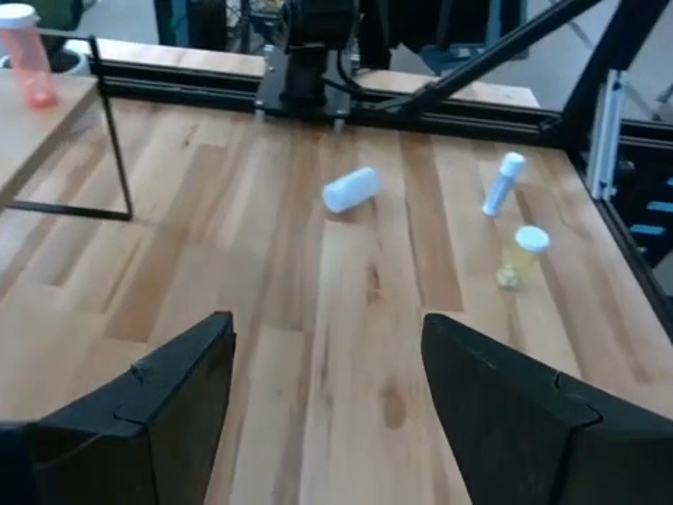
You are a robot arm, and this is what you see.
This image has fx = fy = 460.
(1) If the image is revealed gradually from the bottom up, which of the small vial at 532,237 or the pink bottle at 30,70 appears first?
Solution: the small vial
(2) Should I tell a person facing the camera to turn to their right from the pink bottle at 30,70 to find the small vial at 532,237?
Solution: no
(3) In a coordinate system for this image where y increases upward, would the pink bottle at 30,70 get a lower y value than the small vial at 532,237?
Solution: no
(4) Measuring x from the photo's centre, increasing to the left, is the small vial at 532,237's horizontal error negative or positive?
Solution: negative
(5) Would a gripper starting at the left edge of the image have less or more risk of hitting the pink bottle at 30,70 than one at the right edge?
Solution: more
